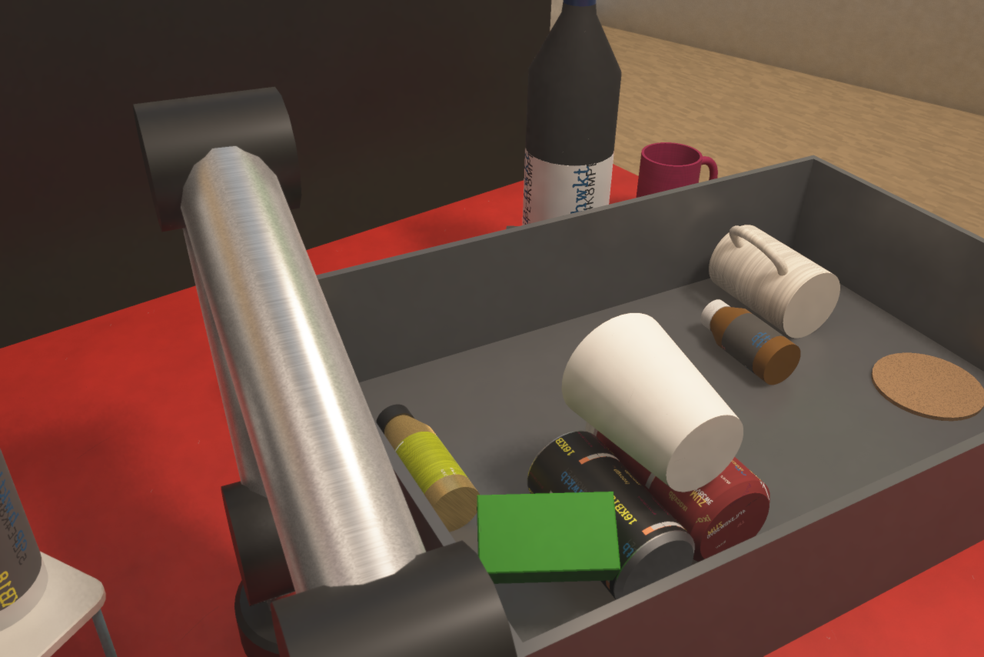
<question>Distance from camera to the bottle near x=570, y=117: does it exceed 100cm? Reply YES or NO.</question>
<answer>NO</answer>
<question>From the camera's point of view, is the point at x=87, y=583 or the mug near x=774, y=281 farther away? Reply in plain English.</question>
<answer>The mug near x=774, y=281, by depth.</answer>
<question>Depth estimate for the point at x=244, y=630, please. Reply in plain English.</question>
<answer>Approximately 56.3cm.</answer>
